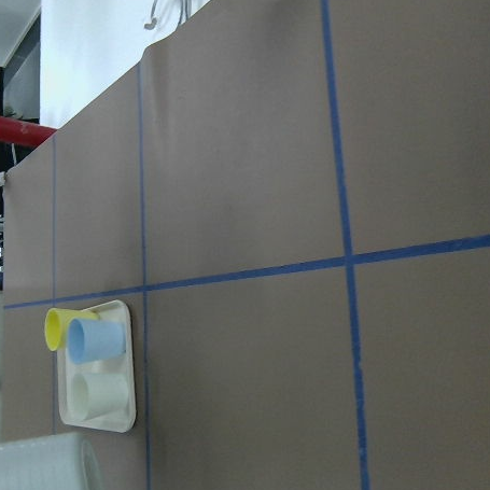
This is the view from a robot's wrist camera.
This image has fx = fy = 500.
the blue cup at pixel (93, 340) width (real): 64 millimetres
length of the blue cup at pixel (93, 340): 99 millimetres
